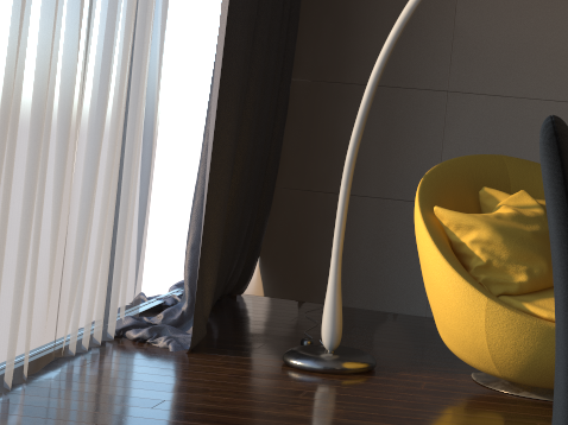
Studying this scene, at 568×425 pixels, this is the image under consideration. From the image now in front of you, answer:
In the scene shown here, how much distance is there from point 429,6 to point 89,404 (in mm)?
3578

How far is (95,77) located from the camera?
4.36m

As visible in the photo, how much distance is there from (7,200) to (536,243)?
80.1 inches

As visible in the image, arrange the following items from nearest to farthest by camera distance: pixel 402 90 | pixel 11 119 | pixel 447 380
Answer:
pixel 11 119
pixel 447 380
pixel 402 90

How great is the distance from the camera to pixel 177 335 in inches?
196

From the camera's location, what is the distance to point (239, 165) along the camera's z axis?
5650 mm

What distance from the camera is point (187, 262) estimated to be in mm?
5160

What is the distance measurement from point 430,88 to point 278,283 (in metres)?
1.57

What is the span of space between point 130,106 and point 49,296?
109cm

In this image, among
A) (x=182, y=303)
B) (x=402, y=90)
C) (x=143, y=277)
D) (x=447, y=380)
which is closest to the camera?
(x=447, y=380)

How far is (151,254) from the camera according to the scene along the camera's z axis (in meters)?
5.76

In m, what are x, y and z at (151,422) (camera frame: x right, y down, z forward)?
(-0.41, 0.67, 3.56)

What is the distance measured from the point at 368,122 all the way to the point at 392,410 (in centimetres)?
295

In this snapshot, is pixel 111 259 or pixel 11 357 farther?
pixel 111 259

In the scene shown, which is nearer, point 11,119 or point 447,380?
point 11,119

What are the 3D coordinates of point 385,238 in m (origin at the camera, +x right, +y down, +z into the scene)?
(0.62, 0.16, 6.51)

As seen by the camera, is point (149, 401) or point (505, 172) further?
point (505, 172)

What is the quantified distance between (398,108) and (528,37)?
92cm

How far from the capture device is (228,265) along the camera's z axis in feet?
18.9

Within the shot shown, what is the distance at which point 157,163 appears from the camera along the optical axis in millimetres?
5669

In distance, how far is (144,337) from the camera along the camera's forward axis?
4944mm

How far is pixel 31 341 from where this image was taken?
409 centimetres

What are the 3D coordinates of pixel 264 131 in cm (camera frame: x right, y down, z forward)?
(-10, -46, 600)
